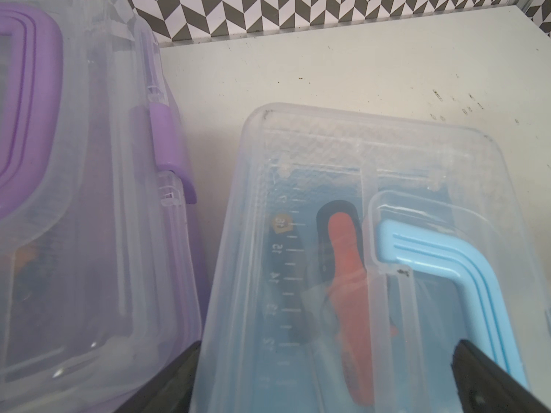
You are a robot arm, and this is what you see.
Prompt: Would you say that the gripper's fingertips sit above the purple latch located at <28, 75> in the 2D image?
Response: No.

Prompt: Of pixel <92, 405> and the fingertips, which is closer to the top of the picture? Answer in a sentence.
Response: The fingertips are nearer the top of the picture than pixel <92, 405>.

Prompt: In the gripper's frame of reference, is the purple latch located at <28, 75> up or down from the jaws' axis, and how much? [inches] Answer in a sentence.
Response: Go 3.3 inches up.

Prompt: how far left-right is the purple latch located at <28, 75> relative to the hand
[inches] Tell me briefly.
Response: About 5.3 inches left, I think.

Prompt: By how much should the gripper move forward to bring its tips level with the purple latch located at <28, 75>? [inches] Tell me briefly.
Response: 2.7 inches from the fingertips.

